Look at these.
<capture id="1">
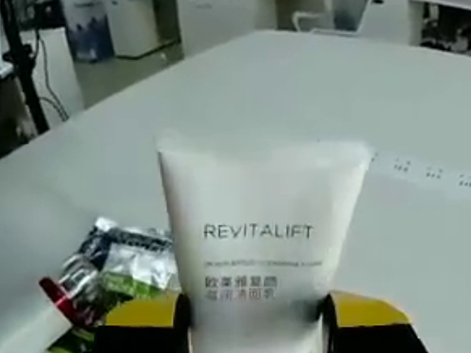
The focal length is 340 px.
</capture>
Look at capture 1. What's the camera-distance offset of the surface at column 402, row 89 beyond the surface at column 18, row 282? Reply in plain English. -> Compared with the surface at column 18, row 282, the surface at column 402, row 89 is farther from the lens by 269 mm.
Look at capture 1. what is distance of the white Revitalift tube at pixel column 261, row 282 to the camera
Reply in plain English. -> The scene depth at the white Revitalift tube at pixel column 261, row 282 is 107 mm.
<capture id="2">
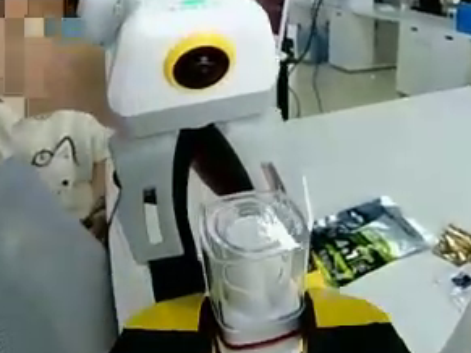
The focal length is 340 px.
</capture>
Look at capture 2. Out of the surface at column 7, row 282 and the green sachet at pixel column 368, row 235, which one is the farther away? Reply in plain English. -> Comparing how far the surface at column 7, row 282 and the green sachet at pixel column 368, row 235 are from the camera, the farther is the green sachet at pixel column 368, row 235.
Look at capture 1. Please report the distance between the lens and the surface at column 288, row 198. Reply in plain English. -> Measured from the camera, the surface at column 288, row 198 is 101 mm away.
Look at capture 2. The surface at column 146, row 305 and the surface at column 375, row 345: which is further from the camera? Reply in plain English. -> Between the surface at column 146, row 305 and the surface at column 375, row 345, the greater distance from the camera belongs to the surface at column 146, row 305.
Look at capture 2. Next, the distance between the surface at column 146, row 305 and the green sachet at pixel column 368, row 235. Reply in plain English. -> distance from the surface at column 146, row 305 to the green sachet at pixel column 368, row 235 is roughly 280 mm
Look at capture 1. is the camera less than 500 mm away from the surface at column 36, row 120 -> no
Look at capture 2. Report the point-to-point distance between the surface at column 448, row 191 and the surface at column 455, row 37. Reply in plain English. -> Between the surface at column 448, row 191 and the surface at column 455, row 37, the distance is 2317 mm.
